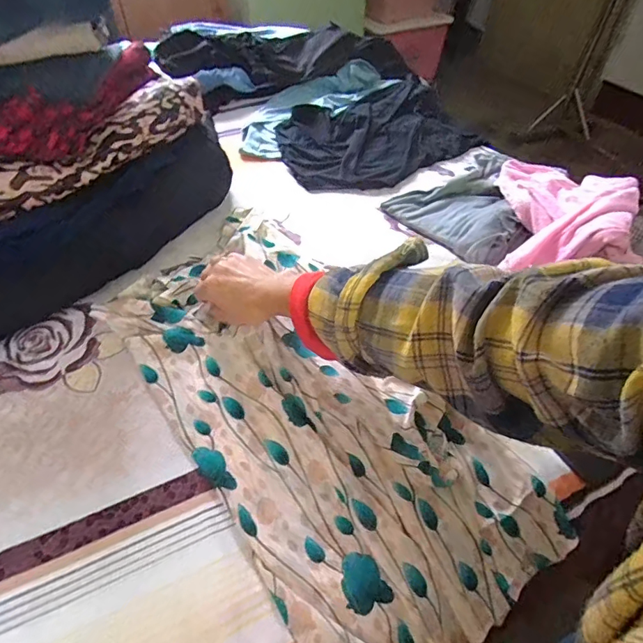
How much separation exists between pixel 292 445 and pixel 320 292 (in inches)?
6.40

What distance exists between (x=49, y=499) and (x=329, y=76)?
1.019 m

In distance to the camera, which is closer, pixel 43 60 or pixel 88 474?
pixel 88 474

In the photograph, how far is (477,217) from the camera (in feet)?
2.258

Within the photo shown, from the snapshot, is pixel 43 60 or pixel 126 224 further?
pixel 126 224

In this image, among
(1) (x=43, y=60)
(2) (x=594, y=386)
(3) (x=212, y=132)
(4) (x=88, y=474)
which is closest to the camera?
(2) (x=594, y=386)

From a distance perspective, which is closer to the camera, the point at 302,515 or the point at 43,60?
the point at 302,515

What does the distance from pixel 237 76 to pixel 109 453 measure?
89.3cm

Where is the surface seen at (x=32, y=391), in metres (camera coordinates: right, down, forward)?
(-0.326, 0.079, 0.520)

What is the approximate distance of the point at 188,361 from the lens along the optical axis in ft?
1.723

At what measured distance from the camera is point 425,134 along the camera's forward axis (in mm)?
961

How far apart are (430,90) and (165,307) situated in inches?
36.46

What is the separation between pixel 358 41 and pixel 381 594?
3.784 ft

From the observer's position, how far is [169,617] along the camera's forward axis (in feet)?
1.280

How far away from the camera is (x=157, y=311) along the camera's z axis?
0.565 meters

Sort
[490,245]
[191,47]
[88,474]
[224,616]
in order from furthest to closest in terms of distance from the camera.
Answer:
1. [191,47]
2. [490,245]
3. [88,474]
4. [224,616]

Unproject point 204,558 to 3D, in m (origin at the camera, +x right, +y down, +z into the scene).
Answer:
(-0.105, 0.213, 0.413)

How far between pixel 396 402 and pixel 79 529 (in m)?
0.323

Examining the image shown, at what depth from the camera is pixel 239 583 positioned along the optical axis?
0.406 m

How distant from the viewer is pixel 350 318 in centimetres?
39.1

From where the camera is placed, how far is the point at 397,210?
75.1cm

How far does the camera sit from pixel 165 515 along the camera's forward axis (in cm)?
42.9

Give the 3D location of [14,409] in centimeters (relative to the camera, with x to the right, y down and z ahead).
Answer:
(-33.7, 9.6, 50.6)
